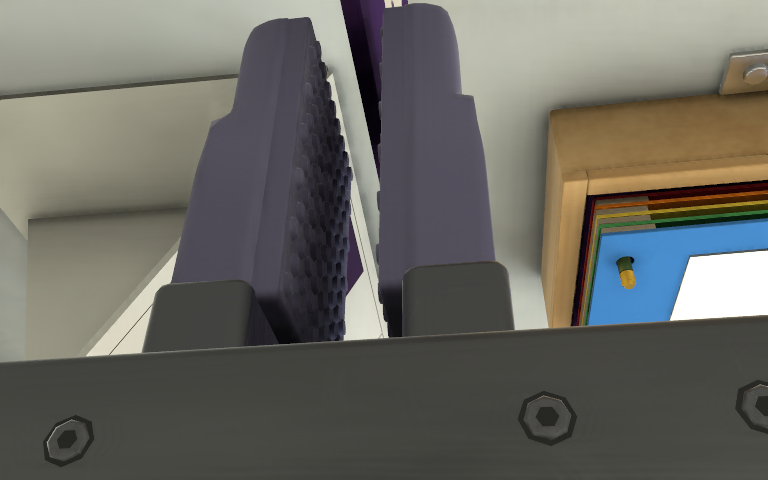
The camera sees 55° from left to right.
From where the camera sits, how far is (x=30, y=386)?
0.235 feet

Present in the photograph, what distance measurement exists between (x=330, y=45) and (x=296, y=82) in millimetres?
216

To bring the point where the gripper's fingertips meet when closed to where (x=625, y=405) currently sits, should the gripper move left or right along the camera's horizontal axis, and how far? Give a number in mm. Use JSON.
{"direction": "right", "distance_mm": 24}

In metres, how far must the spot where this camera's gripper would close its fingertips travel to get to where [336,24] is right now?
0.188

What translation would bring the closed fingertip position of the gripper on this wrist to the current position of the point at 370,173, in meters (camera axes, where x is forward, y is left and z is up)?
(0.247, 0.004, 0.010)

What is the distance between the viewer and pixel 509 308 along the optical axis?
0.251ft

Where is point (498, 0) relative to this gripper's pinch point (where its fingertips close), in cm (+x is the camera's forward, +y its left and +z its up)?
(16.6, -4.9, 7.2)

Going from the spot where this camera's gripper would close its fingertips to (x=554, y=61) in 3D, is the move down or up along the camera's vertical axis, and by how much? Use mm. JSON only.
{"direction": "up", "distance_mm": 53}

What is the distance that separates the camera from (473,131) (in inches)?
3.70

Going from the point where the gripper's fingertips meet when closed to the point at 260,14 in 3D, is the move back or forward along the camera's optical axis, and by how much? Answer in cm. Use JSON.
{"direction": "forward", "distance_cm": 17.2}

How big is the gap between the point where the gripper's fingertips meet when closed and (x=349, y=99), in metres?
0.212

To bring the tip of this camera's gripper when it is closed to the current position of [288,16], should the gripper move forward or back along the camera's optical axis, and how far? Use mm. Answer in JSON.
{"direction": "forward", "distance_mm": 172}

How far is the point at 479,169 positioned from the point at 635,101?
27.3 centimetres

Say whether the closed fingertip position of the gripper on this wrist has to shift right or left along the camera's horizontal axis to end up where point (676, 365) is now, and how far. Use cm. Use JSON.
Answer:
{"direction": "right", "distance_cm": 2.9}

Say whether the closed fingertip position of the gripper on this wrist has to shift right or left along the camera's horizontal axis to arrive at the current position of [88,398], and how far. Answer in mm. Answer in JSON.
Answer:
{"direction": "left", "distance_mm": 25}

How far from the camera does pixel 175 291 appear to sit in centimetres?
8.3

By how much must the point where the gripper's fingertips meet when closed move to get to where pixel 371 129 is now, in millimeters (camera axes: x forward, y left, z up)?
(4, -1, -4)

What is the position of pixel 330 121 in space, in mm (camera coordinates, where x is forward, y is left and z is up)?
(122, 9, 20)

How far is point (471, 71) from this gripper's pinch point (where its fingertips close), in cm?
20.5

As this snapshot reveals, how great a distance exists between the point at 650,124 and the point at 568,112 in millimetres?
36
